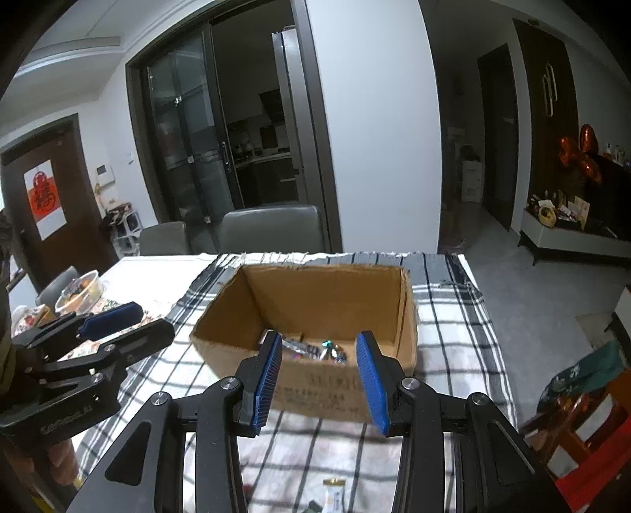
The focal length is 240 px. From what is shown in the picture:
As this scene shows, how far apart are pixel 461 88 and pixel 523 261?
8.059ft

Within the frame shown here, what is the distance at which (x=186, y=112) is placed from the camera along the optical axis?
1279 mm

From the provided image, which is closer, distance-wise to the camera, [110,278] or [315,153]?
[110,278]

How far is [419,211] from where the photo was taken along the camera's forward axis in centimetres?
125.8

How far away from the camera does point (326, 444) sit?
0.250 meters

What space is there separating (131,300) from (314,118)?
3.864 feet

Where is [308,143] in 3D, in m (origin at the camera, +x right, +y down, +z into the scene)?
(-0.063, -0.775, 1.320)

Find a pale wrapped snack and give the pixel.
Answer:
(335, 493)

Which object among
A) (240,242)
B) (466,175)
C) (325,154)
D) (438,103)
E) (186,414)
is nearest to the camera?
(186,414)

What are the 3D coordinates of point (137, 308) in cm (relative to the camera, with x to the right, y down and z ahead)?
(-14.2, 2.9, 15.0)

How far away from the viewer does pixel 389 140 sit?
107.7 centimetres

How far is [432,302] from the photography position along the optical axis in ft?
1.434

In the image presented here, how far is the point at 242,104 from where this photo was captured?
2902 mm

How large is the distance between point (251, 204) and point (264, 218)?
290.1cm

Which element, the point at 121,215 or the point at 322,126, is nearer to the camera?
the point at 322,126

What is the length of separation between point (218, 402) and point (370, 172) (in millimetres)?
1311

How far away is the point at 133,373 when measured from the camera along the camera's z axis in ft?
1.187

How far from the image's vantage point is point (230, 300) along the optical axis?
0.317m
